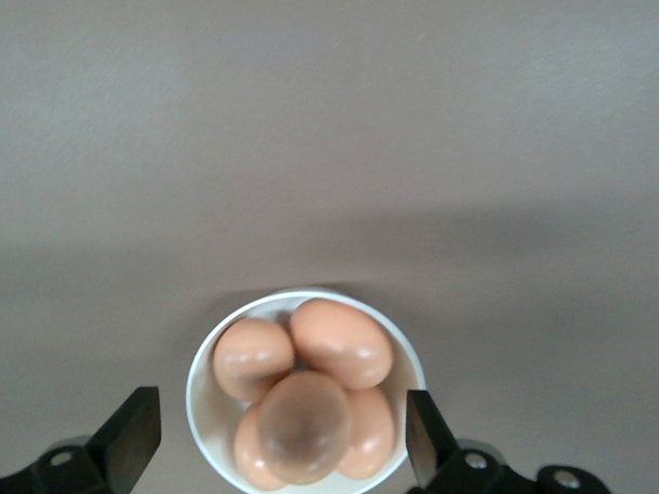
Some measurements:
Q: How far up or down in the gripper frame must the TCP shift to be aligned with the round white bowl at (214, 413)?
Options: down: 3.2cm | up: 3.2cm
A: down: 3.2cm
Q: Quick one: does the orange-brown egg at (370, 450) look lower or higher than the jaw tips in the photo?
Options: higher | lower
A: lower
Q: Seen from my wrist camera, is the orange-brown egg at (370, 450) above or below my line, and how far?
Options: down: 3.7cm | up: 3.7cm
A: down: 3.7cm
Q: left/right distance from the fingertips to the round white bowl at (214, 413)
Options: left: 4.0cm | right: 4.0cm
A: left: 4.0cm
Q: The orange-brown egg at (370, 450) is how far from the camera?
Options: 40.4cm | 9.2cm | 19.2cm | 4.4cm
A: 19.2cm
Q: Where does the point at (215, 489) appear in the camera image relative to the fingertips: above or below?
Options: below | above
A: below
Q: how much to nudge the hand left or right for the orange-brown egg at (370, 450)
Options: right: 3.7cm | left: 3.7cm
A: right: 3.7cm
